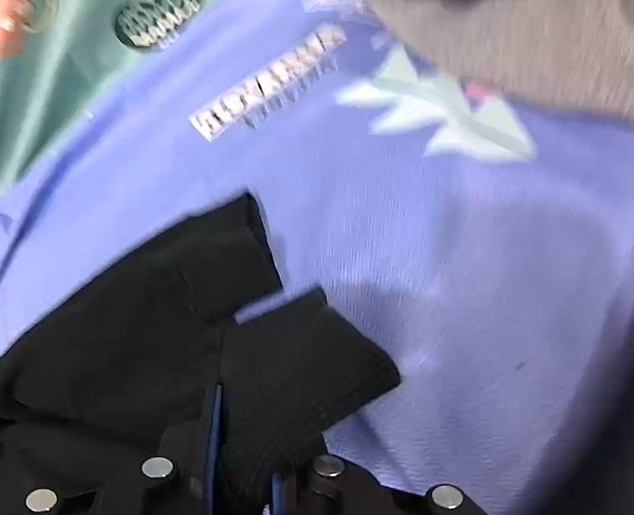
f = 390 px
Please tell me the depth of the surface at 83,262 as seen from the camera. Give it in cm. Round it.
30 cm.
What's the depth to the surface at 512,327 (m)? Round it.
Around 0.16 m.
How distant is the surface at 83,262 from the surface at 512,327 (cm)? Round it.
The distance is about 33 cm.
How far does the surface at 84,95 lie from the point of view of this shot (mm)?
I'd estimate 453 mm.
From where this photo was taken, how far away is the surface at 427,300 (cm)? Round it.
I'd estimate 18 cm.
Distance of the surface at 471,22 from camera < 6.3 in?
Nope.
